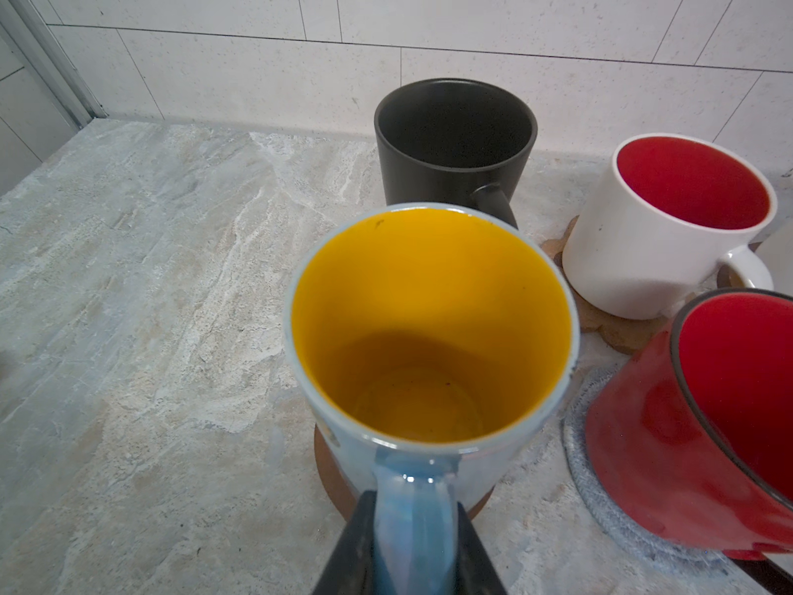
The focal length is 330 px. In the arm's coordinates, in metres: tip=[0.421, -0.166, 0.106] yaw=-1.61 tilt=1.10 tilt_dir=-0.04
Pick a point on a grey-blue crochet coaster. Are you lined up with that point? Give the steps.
Grey-blue crochet coaster: pixel (608, 504)
Spot straight below the gripper: (399, 540)
Offset right in the image ≈ 0.114 m
Offset up in the image ≈ 0.013 m
Image right, in the arm's axes = (cos(yaw), sin(yaw)) = (cos(-1.61), sin(-1.61)) = (-0.039, -0.999)
Image up, in the arm's axes = (-sin(yaw), cos(yaw)) = (0.999, -0.039)
Move = offset right · image right + offset up · image up = 0.114 · (-0.039, -0.999) + 0.013 · (0.999, -0.039) = (0.009, -0.114) m
New position = tip + move = (0.421, -0.166) + (0.009, -0.114) = (0.430, -0.280) m
Length of the move = √(0.009² + (-0.114)²) = 0.114 m
Lined up (within 0.02 m)? 0.114 ≥ 0.02, so no
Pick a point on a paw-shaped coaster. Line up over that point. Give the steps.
Paw-shaped coaster: pixel (619, 328)
Spot straight below the gripper: (399, 540)
Offset right in the image ≈ 0.155 m
Offset up in the image ≈ 0.115 m
Image right, in the arm's axes = (cos(yaw), sin(yaw)) = (cos(-1.61), sin(-1.61)) = (-0.039, -0.999)
Image up, in the arm's axes = (-sin(yaw), cos(yaw)) = (0.999, -0.039)
Move = offset right · image right + offset up · image up = 0.155 · (-0.039, -0.999) + 0.115 · (0.999, -0.039) = (0.109, -0.159) m
New position = tip + move = (0.421, -0.166) + (0.109, -0.159) = (0.530, -0.325) m
Length of the move = √(0.109² + (-0.159)²) = 0.193 m
Lined up before moving (within 0.02 m)? 0.193 ≥ 0.02, so no
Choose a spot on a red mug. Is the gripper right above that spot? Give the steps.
Red mug: pixel (748, 428)
Spot straight below the gripper: (399, 540)
Offset right in the image ≈ 0.186 m
Offset up in the image ≈ 0.043 m
Image right, in the arm's axes = (cos(yaw), sin(yaw)) = (cos(-1.61), sin(-1.61)) = (-0.039, -0.999)
Image up, in the arm's axes = (-sin(yaw), cos(yaw)) = (0.999, -0.039)
Move = offset right · image right + offset up · image up = 0.186 · (-0.039, -0.999) + 0.043 · (0.999, -0.039) = (0.036, -0.187) m
New position = tip + move = (0.421, -0.166) + (0.036, -0.187) = (0.457, -0.353) m
Length of the move = √(0.036² + (-0.187)²) = 0.190 m
Lined up (within 0.02 m)? 0.190 ≥ 0.02, so no
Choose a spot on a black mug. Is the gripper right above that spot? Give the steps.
Black mug: pixel (454, 145)
Spot straight below the gripper: (399, 540)
Offset right in the image ≈ 0.036 m
Offset up in the image ≈ 0.206 m
Image right, in the arm's axes = (cos(yaw), sin(yaw)) = (cos(-1.61), sin(-1.61)) = (-0.039, -0.999)
Image up, in the arm's axes = (-sin(yaw), cos(yaw)) = (0.999, -0.039)
Move = offset right · image right + offset up · image up = 0.036 · (-0.039, -0.999) + 0.206 · (0.999, -0.039) = (0.204, -0.044) m
New position = tip + move = (0.421, -0.166) + (0.204, -0.044) = (0.625, -0.210) m
Length of the move = √(0.204² + (-0.044)²) = 0.209 m
Lined up (within 0.02 m)? 0.209 ≥ 0.02, so no
